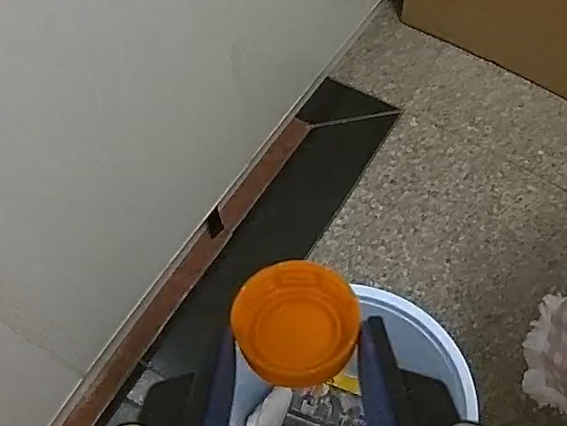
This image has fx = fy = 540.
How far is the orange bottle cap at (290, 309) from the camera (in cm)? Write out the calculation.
Actual size ≈ 3.1 cm
Edge pixels: (269, 266), (326, 380)
Size in pixels = √((326 - 269)² + (380 - 266)²) = 127 px
Depth = focal length × actual size / size in pixels = 540 × 3.1 / 127 = 13.2 cm
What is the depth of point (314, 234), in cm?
79.7
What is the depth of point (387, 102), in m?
0.918
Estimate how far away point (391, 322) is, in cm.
49.4
